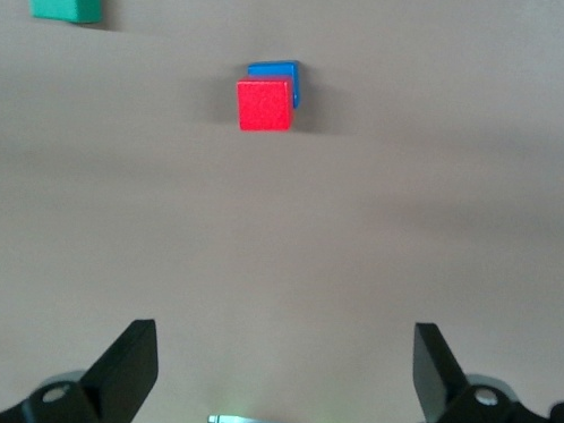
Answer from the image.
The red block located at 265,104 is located 29.4 cm from the end effector's fingertips.
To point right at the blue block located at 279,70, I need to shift 2.8 cm left and 13.3 cm up.
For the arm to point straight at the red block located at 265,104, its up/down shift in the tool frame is 9.6 cm up.
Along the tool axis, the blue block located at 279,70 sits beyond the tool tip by 31.9 cm.
